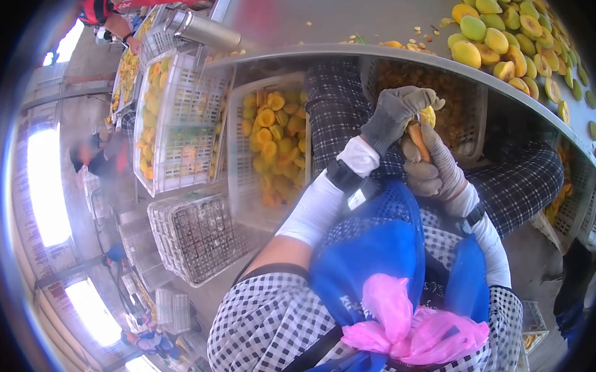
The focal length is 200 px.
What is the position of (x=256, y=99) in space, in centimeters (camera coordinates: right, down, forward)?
(-16.1, -33.2, 69.9)

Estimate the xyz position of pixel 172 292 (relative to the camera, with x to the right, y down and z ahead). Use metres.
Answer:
(-1.433, 1.165, 1.658)

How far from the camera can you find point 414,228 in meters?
0.21

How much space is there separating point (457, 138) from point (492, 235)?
41.9 cm

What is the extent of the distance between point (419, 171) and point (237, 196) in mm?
672

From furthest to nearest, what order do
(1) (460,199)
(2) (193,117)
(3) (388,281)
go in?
1. (2) (193,117)
2. (1) (460,199)
3. (3) (388,281)

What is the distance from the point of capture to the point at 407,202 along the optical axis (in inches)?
9.27

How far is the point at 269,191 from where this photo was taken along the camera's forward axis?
86.8 centimetres

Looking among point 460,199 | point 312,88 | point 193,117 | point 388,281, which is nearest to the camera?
point 388,281

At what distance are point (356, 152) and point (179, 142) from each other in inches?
24.77

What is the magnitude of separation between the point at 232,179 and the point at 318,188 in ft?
1.73

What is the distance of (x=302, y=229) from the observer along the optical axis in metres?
0.32

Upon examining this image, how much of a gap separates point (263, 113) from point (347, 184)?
471 millimetres

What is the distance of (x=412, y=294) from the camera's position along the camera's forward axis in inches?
5.74

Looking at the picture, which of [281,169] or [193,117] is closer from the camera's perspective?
[193,117]

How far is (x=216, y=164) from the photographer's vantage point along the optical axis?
0.79 meters

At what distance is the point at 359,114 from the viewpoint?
0.37 metres

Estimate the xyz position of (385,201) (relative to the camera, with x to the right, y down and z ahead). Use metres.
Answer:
(0.111, 0.020, 0.236)

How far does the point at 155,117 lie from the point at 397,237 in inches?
33.57

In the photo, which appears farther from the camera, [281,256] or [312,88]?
[312,88]

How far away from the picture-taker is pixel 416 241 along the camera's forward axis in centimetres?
19.7

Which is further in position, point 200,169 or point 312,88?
point 200,169

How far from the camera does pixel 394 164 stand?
0.37m
